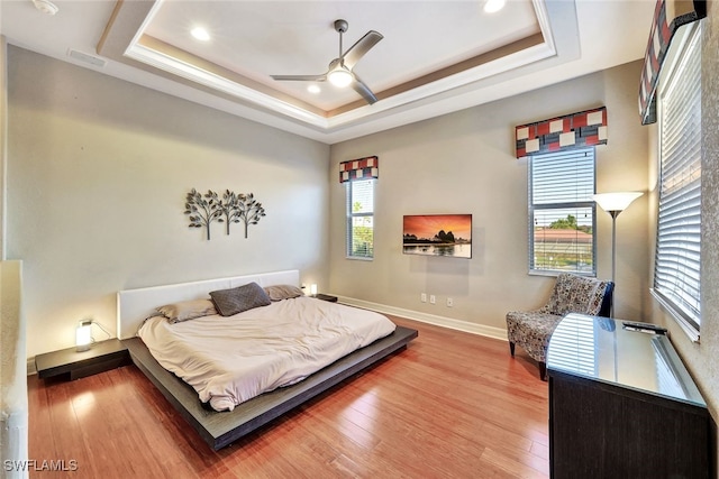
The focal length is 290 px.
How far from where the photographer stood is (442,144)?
4480mm

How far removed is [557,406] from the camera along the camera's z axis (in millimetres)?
1388

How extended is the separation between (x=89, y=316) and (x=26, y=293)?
57cm

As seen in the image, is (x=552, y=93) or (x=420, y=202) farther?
(x=420, y=202)

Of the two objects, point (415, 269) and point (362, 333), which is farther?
point (415, 269)

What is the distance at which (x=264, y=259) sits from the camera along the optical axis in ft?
16.1

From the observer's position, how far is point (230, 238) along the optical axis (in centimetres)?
445

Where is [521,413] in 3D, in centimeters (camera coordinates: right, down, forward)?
(129, 139, 235)

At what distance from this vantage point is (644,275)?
303 cm

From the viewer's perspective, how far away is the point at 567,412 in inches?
53.8

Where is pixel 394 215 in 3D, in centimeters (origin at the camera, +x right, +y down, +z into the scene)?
(61, -41, 507)

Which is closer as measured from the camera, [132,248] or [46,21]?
[46,21]

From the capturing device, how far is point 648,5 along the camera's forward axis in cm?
229

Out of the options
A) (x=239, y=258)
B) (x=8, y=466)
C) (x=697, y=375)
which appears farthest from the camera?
(x=239, y=258)

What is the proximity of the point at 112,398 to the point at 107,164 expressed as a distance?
2484mm

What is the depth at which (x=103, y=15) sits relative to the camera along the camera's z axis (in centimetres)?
243

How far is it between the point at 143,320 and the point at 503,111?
5198mm

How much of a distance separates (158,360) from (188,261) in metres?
1.60

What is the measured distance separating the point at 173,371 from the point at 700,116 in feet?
12.5

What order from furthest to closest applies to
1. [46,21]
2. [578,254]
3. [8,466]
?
[578,254] → [46,21] → [8,466]

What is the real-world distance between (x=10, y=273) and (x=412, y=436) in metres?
3.18

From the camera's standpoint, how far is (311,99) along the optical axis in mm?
4547

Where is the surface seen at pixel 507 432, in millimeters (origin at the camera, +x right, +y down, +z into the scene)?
(1069, 1398, 2133)
